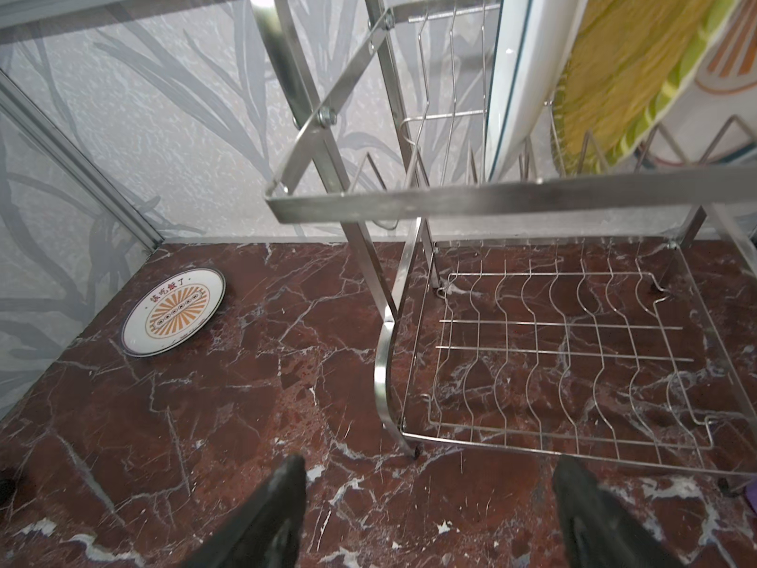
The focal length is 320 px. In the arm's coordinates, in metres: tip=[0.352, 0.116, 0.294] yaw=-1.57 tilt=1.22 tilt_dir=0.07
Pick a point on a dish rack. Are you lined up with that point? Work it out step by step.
Dish rack: pixel (474, 199)
Going straight down, the gripper lands at: (475, 558)
Offset right in the image ~ 0.025 m
Offset up in the image ~ 0.064 m
Image right, in the arm's axes = (cos(yaw), sin(yaw)) = (cos(-1.57), sin(-1.57)) = (0.001, -1.000)
Image up, in the arm's axes = (-sin(yaw), cos(yaw)) = (1.000, 0.001)
Move = offset right * image right + offset up * image up = 0.025 * (0.001, -1.000) + 0.064 * (1.000, 0.001) = (0.064, -0.025) m
Target = tip + move = (0.352, 0.116) + (0.064, -0.025) = (0.416, 0.091) m
Length of the move = sqrt(0.064**2 + (-0.025)**2) = 0.069 m
Lined up (within 0.02 m)? 0.069 >= 0.02, so no
